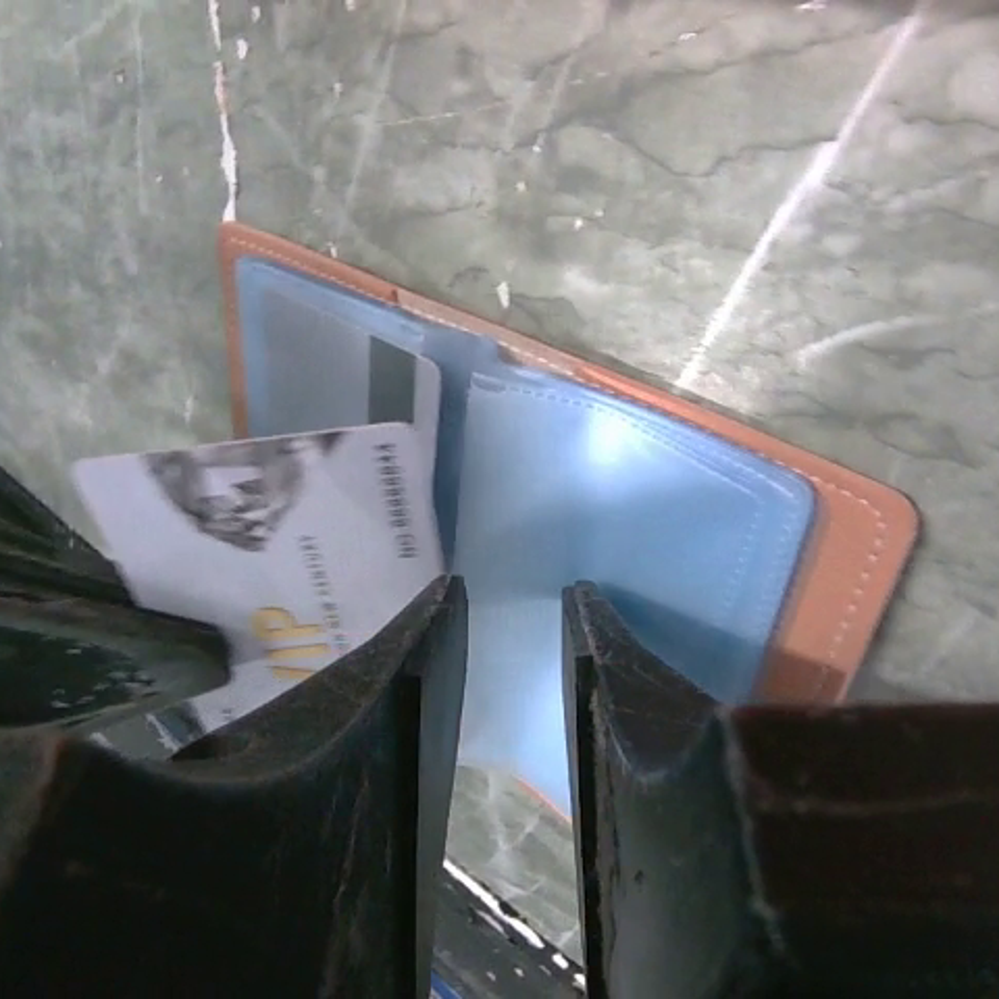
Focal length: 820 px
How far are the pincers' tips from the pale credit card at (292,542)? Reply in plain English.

Roughly 1.7 inches.

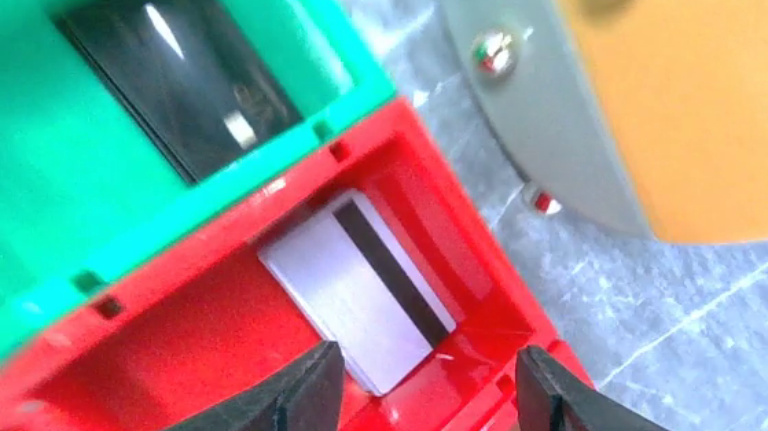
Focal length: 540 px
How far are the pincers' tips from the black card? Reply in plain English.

Roughly 7.3 inches.

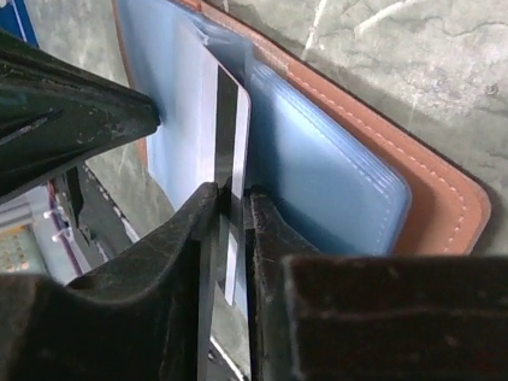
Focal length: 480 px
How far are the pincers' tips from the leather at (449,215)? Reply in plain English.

Roughly 2.7 inches.

